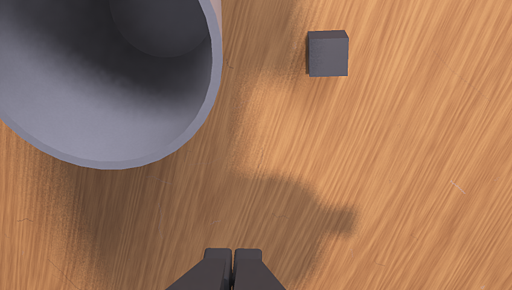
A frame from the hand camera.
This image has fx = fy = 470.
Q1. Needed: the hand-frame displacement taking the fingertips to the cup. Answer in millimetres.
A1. Roughly 56 mm to the left, 47 mm up and 63 mm forward.

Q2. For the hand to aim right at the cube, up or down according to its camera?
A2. Go up to aim at the cube.

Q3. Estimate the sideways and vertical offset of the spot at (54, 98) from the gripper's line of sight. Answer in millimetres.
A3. The offset is 66 mm to the left and 48 mm up.

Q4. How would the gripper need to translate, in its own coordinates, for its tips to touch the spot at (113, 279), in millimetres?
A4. Move 84 mm to the left, 97 mm down and 103 mm forward.

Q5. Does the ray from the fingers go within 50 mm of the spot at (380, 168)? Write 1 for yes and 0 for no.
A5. 0

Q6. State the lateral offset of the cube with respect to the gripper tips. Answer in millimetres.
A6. 38 mm to the right, more or less.

